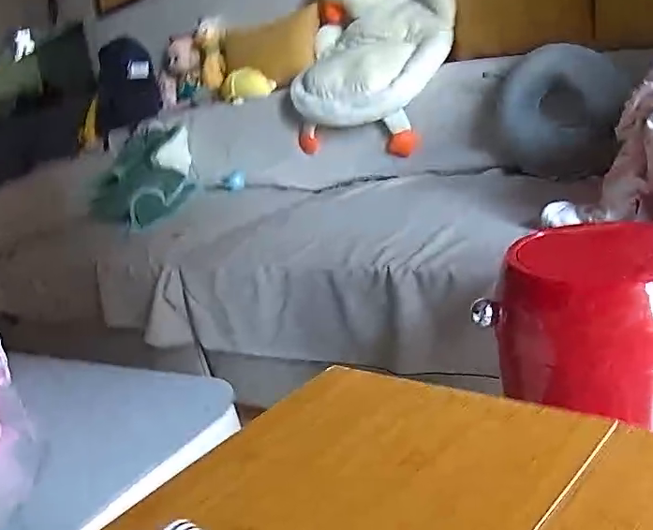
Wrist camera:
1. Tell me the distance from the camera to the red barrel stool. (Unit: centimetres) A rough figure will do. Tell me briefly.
63 cm or so.
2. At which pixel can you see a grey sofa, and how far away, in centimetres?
(348,221), 141 cm
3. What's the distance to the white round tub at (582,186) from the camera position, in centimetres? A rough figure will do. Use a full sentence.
I don't see any white round tub in this image.
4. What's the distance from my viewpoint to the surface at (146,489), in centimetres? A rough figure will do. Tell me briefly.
75 cm, roughly.
